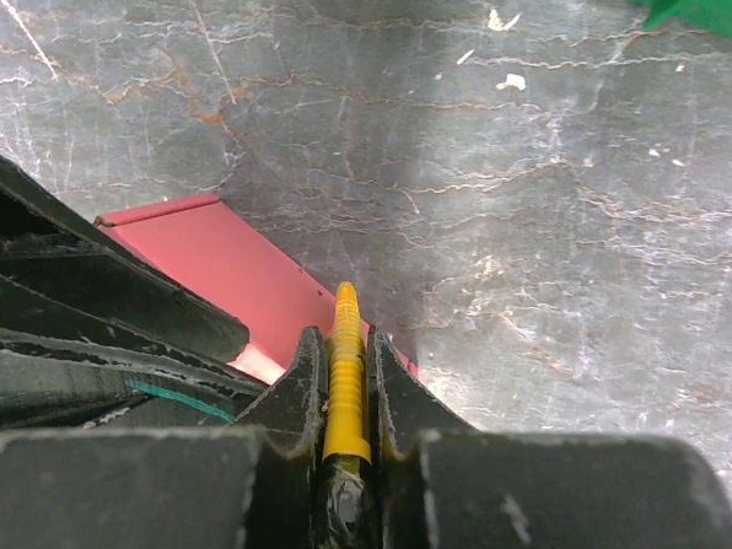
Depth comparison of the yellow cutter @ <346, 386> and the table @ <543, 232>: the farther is the table.
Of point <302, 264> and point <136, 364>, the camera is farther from point <302, 264>.
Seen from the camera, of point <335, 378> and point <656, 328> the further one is point <656, 328>.
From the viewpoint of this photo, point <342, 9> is twenty centimetres away.
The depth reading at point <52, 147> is twenty-three centimetres.
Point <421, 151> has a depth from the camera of twenty-one centimetres.
